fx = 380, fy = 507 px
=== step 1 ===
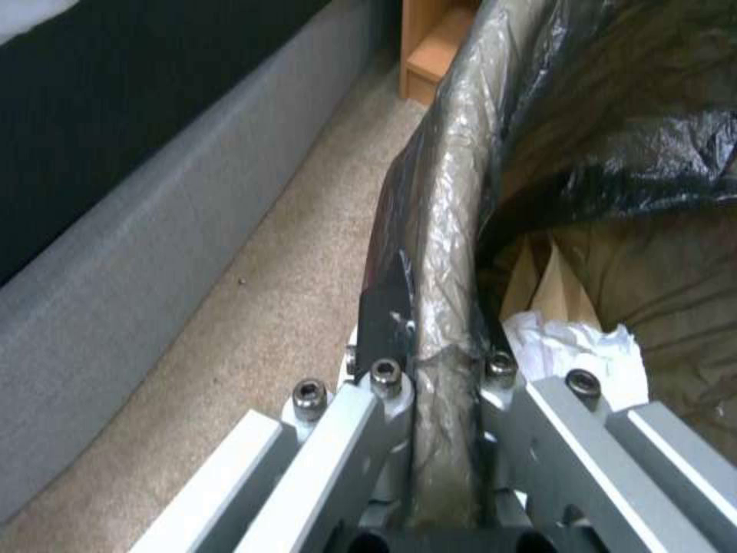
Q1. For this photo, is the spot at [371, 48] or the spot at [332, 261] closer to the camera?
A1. the spot at [332, 261]

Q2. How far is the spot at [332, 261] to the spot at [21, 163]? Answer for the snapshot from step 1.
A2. ~365 mm

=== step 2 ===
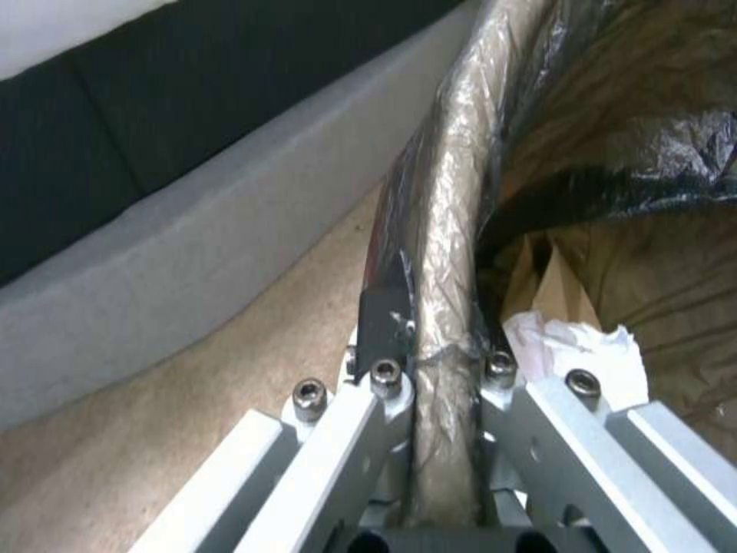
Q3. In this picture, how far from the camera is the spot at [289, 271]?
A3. ~577 mm

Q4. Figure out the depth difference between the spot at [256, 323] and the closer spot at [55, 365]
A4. ~121 mm

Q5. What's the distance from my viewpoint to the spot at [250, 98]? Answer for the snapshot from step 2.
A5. ~417 mm

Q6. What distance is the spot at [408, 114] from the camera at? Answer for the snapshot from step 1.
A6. ~720 mm

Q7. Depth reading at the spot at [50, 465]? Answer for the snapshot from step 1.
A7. ~418 mm

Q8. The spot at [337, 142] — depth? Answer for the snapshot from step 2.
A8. ~525 mm

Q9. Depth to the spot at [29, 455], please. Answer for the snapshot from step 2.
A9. ~446 mm

